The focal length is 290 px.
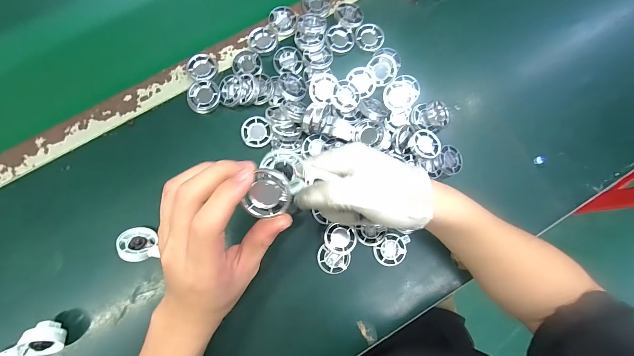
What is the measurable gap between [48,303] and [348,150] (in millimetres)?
394

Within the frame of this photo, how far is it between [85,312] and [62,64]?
13.26 inches

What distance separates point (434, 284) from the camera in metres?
0.360

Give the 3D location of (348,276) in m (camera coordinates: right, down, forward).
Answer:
(0.038, 0.121, 0.351)

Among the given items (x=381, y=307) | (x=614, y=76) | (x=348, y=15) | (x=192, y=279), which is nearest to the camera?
(x=192, y=279)

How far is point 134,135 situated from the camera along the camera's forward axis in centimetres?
36.8

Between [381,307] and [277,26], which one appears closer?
[381,307]

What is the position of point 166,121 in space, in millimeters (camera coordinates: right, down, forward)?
(-195, -73, 373)

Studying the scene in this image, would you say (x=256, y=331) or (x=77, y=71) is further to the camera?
(x=77, y=71)

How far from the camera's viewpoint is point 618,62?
425mm

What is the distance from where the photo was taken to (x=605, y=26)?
42.6 cm

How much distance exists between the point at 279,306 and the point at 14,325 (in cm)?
30.3

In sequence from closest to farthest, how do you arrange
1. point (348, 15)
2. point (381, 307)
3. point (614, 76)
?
point (381, 307) < point (348, 15) < point (614, 76)

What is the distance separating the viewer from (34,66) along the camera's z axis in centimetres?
39.9

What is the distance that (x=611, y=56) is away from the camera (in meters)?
0.427

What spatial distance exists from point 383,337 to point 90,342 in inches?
13.82

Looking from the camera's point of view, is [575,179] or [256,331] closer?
[256,331]

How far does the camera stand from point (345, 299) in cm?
35.1

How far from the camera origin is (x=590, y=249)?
59.77 inches

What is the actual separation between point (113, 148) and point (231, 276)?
0.273 m

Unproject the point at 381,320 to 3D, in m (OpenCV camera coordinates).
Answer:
(0.079, 0.175, 0.351)

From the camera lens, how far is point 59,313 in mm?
339

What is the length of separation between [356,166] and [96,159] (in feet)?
1.094
